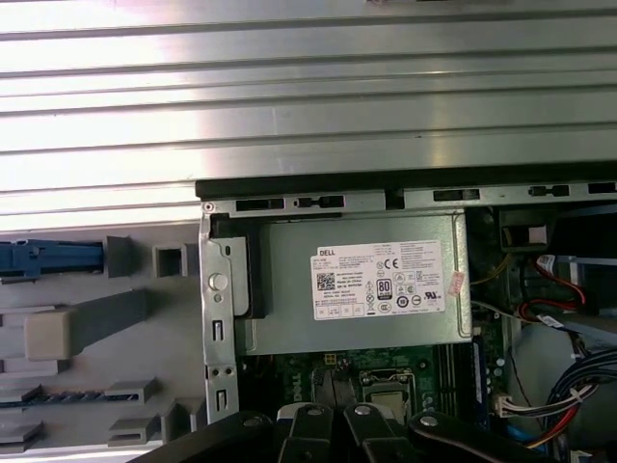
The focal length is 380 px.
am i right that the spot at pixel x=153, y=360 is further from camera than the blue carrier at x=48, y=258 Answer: yes
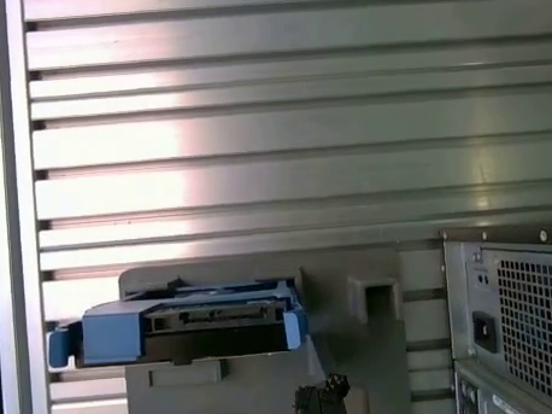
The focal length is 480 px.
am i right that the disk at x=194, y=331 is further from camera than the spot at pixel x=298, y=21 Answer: no
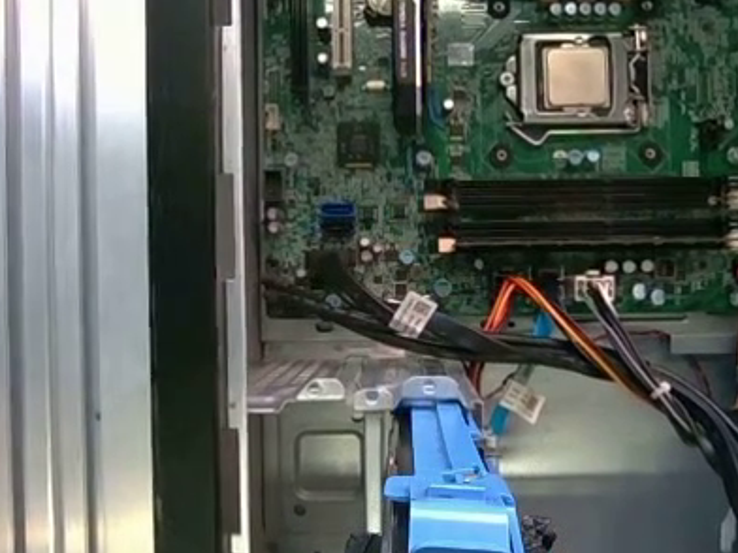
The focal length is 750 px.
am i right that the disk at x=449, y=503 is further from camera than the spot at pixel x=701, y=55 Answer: no
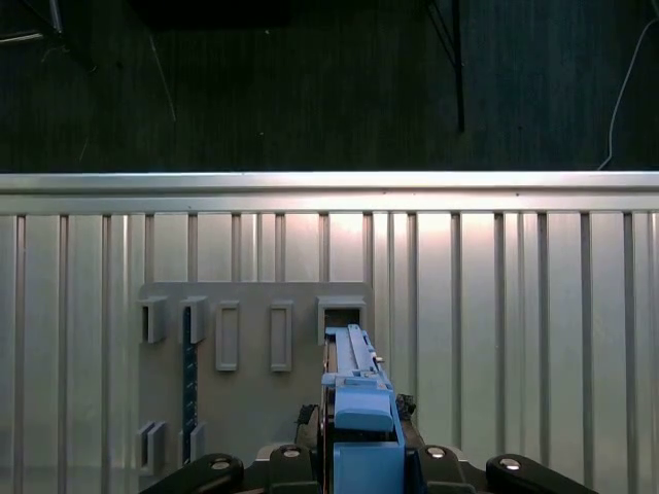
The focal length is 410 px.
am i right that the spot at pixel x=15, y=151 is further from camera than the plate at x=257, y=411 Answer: yes
